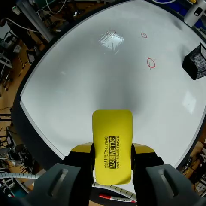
(1) i need the depth for the flat yellow plastic eraser @ (112, 142)
A) 2.3 centimeters B) 4.5 centimeters C) 9.0 centimeters D) 1.1 centimeters
Solution: C)
(2) What's the depth of the spot at (95, 126) in this frame?
A) 18.9 centimeters B) 9.8 centimeters
Solution: B)
(3) Camera-to-spot at (107, 67) range?
A) 21.1 centimeters B) 14.6 centimeters
Solution: A)
(4) How far is the spot at (49, 137) from where the picture was taken?
A) 42.2 centimeters B) 21.2 centimeters C) 83.7 centimeters
Solution: B)
